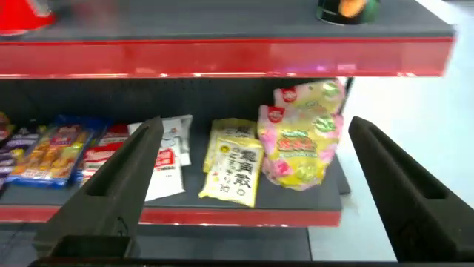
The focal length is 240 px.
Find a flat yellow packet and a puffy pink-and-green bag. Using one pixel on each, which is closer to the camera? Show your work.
Flat yellow packet: pixel (233, 163), depth ~ 62.7 cm
Puffy pink-and-green bag: pixel (301, 141), depth ~ 51.8 cm
Compare the depths: 51.8 < 62.7
Closer to the camera: puffy pink-and-green bag
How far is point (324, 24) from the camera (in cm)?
26.8
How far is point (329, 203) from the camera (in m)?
0.57
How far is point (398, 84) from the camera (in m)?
1.57
